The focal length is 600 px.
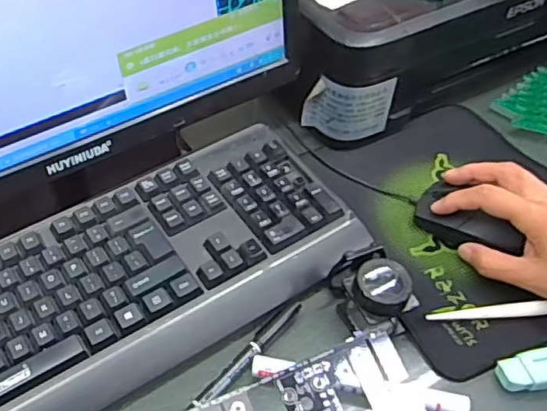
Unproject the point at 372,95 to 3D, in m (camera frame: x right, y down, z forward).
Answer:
(0.085, -0.097, 0.551)

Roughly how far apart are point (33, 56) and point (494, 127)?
0.435 metres

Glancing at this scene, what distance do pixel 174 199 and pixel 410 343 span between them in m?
0.213

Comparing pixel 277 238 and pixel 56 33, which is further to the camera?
pixel 277 238

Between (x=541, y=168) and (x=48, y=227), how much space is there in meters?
0.432

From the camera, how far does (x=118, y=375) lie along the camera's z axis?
407 mm

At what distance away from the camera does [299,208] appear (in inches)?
19.63

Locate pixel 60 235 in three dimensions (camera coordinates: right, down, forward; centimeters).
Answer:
(-16.9, 2.3, 45.4)

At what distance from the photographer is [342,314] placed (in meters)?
0.470

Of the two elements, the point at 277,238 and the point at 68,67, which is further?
the point at 277,238

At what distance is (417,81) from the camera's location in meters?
0.581

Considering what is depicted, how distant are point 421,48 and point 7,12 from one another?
1.120 feet

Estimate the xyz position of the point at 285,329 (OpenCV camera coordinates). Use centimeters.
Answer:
(0.7, 9.5, 46.0)

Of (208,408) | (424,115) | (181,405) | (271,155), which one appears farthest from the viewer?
(424,115)

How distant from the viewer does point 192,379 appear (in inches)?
16.57

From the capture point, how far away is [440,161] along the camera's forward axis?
58.7cm

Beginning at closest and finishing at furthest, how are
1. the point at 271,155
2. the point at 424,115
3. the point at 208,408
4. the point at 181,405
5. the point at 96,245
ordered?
the point at 208,408, the point at 181,405, the point at 96,245, the point at 271,155, the point at 424,115

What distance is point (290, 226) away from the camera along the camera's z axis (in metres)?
0.485

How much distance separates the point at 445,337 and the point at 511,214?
103 mm

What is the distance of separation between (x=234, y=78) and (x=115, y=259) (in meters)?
0.193

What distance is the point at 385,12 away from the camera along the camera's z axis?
52.9cm

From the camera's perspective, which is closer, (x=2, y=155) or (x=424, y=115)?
(x=2, y=155)

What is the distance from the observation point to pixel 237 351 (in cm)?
43.4
